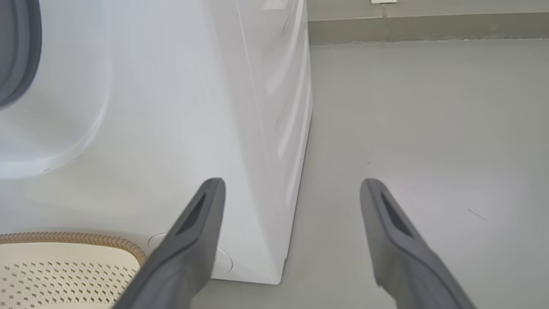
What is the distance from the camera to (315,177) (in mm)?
634

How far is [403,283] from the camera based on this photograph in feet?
0.245

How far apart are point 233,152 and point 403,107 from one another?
57.8 centimetres

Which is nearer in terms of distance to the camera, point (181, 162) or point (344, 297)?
point (181, 162)

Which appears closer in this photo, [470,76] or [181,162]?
[181,162]

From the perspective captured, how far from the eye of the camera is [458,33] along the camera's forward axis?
947 millimetres

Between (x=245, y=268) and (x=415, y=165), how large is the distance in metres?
0.372

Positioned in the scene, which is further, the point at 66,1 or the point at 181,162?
the point at 181,162

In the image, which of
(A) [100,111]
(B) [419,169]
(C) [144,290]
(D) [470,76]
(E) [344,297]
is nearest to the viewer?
(C) [144,290]

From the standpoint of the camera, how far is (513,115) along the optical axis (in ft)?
2.265

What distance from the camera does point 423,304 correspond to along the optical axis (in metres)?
0.067

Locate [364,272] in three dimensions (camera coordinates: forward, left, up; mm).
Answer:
(481, -127, -168)

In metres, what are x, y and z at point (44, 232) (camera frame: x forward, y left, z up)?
(0.419, 0.284, -0.096)

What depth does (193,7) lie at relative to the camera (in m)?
0.214

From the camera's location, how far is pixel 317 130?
738 millimetres

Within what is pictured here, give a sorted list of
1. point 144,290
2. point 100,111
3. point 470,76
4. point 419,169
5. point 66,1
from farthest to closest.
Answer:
1. point 470,76
2. point 419,169
3. point 100,111
4. point 66,1
5. point 144,290

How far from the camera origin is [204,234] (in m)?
0.085

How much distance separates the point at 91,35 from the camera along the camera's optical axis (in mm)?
261

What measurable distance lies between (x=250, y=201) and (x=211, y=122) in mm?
97

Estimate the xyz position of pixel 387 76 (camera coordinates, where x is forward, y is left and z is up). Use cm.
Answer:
(86.6, -28.4, 19.7)

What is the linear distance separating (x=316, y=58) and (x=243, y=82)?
753mm

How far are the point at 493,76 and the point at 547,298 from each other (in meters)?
0.558

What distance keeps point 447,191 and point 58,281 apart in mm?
609
